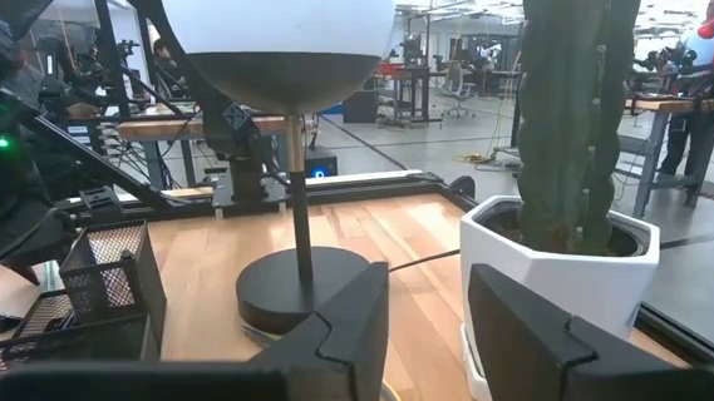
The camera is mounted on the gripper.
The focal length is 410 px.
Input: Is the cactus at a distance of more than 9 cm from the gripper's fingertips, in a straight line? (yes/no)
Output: yes
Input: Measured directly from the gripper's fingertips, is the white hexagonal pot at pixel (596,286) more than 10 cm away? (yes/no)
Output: yes
